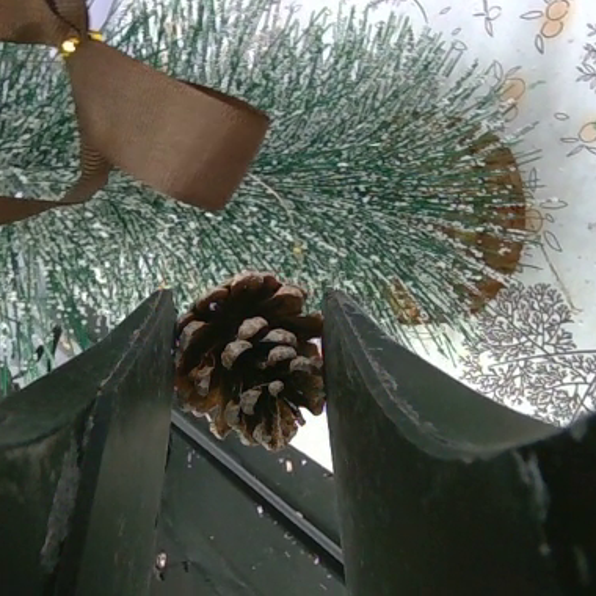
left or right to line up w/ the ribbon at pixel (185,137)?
left
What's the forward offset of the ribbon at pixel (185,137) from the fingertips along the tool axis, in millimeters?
8 mm
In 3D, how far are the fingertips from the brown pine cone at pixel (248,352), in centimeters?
1.3 cm
